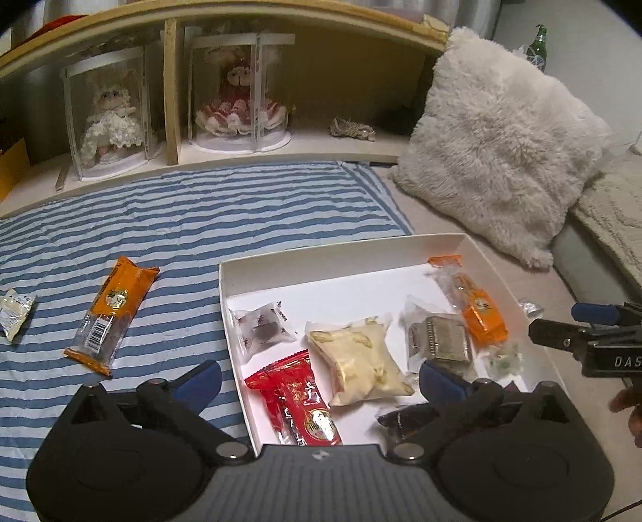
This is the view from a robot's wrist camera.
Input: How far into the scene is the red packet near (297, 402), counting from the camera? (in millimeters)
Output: I'd estimate 225 mm.
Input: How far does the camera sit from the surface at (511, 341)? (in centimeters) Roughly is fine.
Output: 31 cm or so.
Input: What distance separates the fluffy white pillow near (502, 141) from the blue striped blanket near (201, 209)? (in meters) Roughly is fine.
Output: I'd say 0.47 m.
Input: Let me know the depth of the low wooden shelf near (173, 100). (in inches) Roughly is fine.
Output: The depth is 13 in.
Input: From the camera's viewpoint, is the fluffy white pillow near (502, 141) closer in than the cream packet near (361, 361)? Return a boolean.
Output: False
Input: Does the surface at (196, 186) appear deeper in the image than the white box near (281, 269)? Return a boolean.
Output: True
